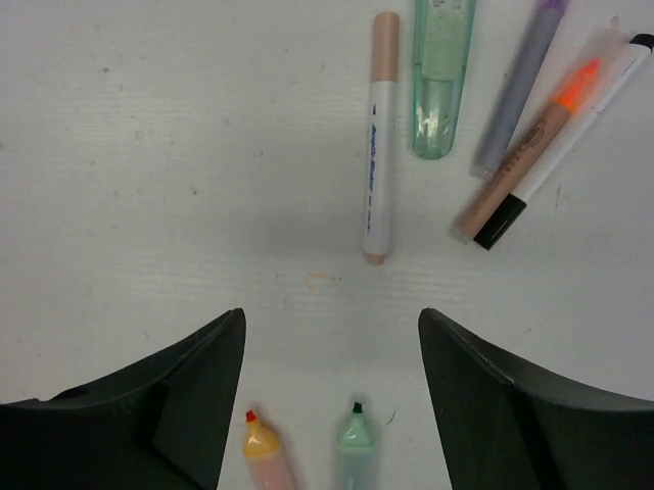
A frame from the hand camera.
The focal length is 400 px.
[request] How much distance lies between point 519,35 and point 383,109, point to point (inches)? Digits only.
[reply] 3.0
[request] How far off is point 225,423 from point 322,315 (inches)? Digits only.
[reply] 4.7
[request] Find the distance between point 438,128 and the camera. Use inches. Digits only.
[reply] 8.1
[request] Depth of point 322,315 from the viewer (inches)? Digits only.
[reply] 9.3
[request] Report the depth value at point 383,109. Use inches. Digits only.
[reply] 8.2
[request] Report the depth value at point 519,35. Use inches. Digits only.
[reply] 7.8
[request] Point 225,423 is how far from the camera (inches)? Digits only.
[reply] 4.8
